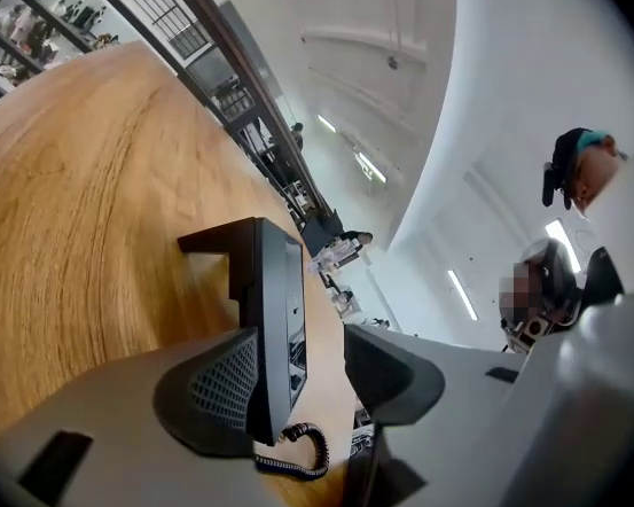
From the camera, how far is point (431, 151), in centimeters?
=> ~134.3 cm
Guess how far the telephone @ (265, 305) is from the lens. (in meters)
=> ~0.122 m
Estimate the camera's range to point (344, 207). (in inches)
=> ~208.9 in
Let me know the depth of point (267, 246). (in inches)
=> ~5.2 in
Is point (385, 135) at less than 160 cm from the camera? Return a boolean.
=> false
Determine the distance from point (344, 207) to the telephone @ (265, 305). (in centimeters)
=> ~547.3 cm
